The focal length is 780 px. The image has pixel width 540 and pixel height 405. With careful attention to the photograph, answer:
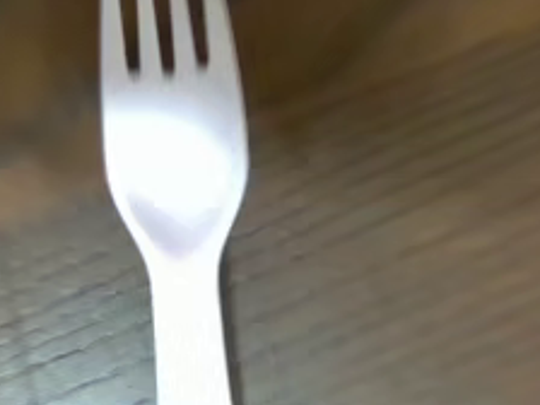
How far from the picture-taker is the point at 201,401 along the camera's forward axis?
0.147 m

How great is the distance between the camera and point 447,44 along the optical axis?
0.140 m

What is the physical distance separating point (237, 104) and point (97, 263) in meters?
0.038

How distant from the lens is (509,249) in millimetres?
147

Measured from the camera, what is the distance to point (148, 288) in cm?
14.3

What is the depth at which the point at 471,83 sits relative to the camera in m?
0.141

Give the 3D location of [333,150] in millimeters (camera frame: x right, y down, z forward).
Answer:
(11, -9, 141)

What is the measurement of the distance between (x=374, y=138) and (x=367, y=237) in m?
0.018

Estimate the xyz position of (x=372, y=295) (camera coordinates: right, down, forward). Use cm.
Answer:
(1.8, 1.7, 14.7)

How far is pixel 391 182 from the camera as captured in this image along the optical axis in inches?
5.64

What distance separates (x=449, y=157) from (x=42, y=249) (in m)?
0.075

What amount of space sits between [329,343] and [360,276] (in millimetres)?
14

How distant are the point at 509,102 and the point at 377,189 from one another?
0.027m

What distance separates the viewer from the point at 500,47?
141 millimetres

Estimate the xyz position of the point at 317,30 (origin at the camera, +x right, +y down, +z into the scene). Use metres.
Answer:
(0.008, -0.030, 0.137)

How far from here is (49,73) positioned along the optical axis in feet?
0.440

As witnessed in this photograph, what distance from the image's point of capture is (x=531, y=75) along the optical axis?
142mm
